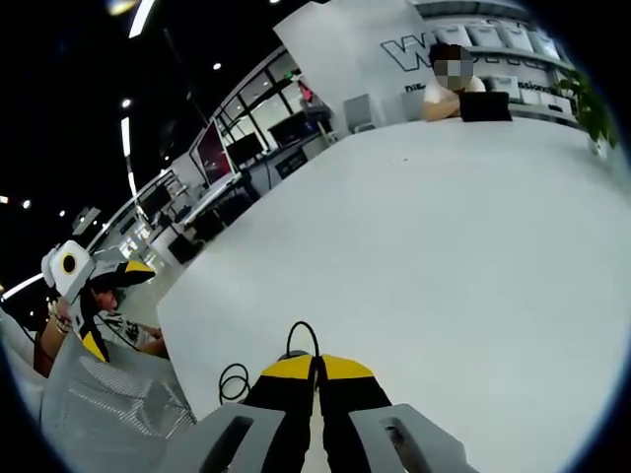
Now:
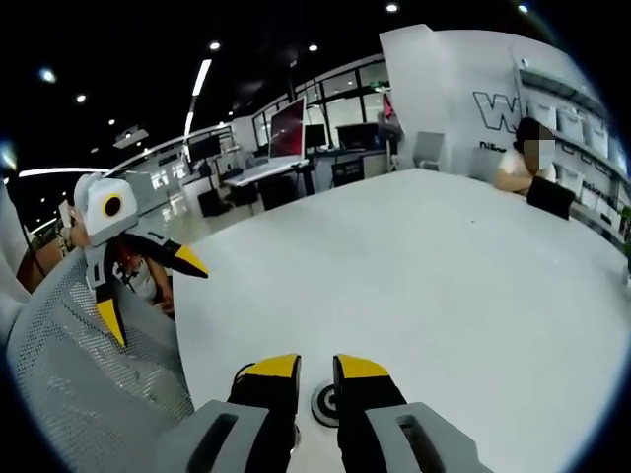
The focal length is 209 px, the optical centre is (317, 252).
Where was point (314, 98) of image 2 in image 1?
[238, 111]
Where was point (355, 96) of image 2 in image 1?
[274, 93]
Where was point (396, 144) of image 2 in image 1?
[328, 122]
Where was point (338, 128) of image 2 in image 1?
[270, 130]
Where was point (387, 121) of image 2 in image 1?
[311, 105]
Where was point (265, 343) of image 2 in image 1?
[236, 345]
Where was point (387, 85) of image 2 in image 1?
[299, 71]
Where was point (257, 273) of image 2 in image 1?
[221, 290]
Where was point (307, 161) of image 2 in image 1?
[239, 174]
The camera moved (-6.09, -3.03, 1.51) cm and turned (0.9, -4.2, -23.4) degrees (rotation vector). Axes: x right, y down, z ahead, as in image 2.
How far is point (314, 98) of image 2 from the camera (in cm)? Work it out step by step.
Same point in image 1: (238, 111)
Lens distortion: too large to triangulate
Depth by eye ≈ 347.3 cm
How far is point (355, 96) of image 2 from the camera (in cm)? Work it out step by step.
Same point in image 1: (274, 93)
Lens distortion: too large to triangulate
Depth by eye ≈ 292.3 cm
